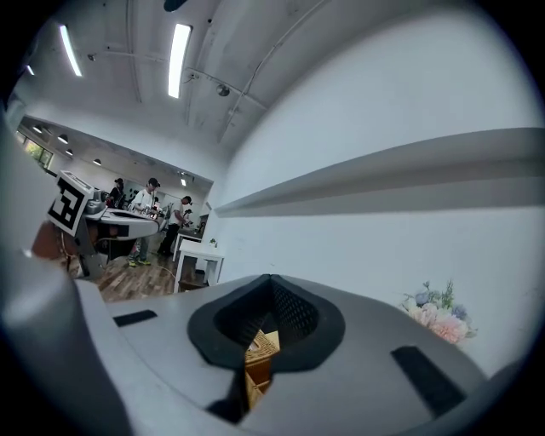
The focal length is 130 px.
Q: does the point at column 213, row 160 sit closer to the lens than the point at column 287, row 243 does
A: no
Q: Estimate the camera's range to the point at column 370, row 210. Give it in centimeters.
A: about 43.9 centimeters
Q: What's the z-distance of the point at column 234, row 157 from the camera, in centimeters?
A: about 255.7 centimeters
